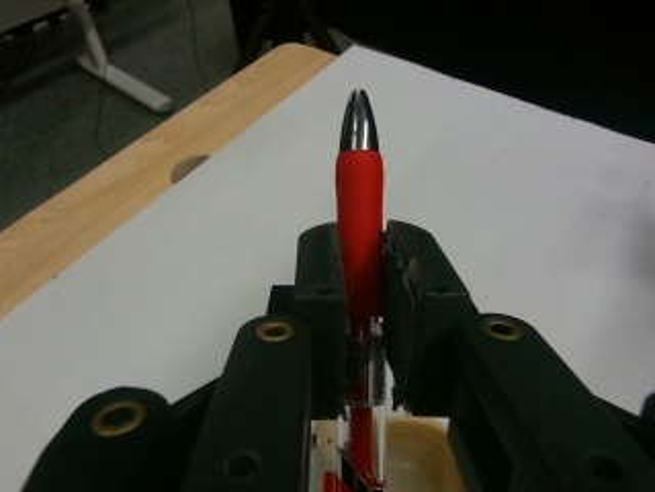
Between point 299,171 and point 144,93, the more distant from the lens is point 144,93.
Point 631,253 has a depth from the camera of 0.334m.
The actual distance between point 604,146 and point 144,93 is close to 1.444m.
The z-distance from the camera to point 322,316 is 0.074m.
